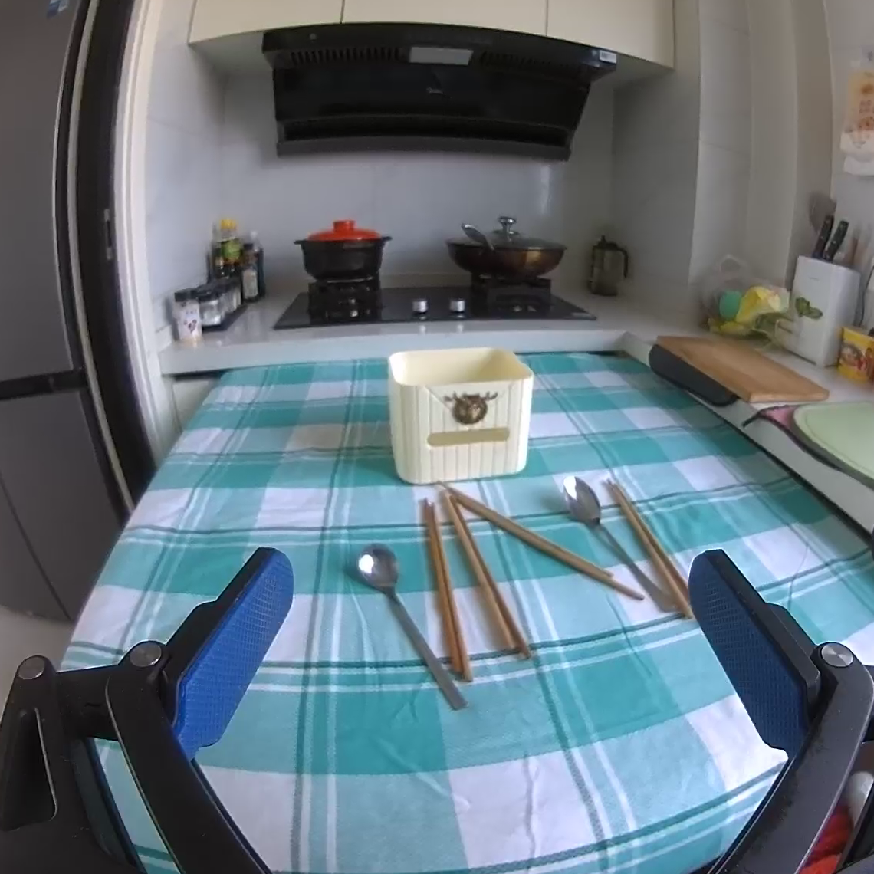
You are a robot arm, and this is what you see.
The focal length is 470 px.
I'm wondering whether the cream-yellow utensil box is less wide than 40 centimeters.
yes

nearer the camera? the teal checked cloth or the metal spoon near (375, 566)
the teal checked cloth

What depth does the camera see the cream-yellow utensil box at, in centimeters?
52.4 centimeters

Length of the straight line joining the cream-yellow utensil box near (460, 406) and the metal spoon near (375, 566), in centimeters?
20.3 centimeters

